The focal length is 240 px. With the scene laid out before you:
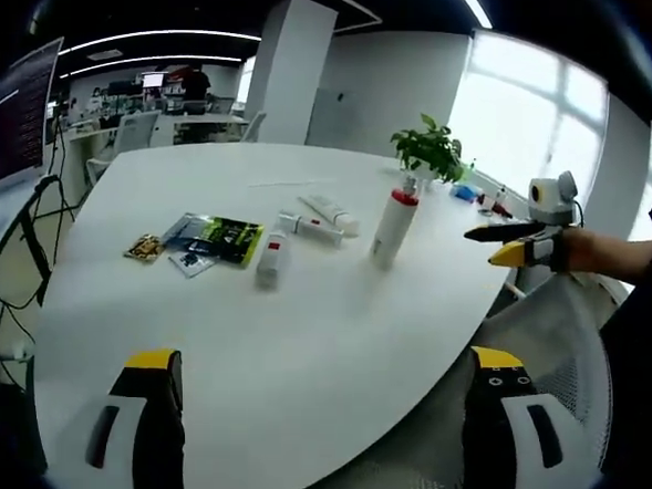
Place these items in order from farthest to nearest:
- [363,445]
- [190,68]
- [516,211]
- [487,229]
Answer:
[190,68] → [516,211] → [487,229] → [363,445]

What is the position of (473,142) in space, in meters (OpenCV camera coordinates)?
(1.629, -1.136, 2.052)

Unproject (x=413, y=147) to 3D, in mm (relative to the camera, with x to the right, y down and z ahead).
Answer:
(429, -476, 1031)

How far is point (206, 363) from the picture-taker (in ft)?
0.617

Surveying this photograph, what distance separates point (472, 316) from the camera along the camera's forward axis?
1.101 feet

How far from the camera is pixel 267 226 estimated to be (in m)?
0.429

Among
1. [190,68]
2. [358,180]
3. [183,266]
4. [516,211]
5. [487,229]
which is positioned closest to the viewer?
[183,266]

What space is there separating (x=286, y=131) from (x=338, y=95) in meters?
1.143

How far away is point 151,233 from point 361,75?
3.669m

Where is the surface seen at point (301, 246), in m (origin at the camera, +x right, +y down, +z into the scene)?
(-0.042, 0.003, 0.401)

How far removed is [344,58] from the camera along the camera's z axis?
2977 millimetres

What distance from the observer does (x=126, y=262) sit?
0.254m

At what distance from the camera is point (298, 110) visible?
2.904 metres

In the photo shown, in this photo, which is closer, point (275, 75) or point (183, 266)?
point (183, 266)

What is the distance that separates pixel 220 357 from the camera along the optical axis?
0.199 m

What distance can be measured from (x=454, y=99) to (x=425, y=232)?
2.489 m

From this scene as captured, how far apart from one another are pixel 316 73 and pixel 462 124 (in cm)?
205.8

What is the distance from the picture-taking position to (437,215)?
0.760m

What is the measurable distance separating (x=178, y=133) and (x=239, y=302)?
3753 millimetres

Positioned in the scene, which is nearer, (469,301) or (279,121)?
(469,301)

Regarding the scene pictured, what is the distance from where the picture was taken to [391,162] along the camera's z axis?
1.506 meters

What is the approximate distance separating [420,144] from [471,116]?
70.68 inches
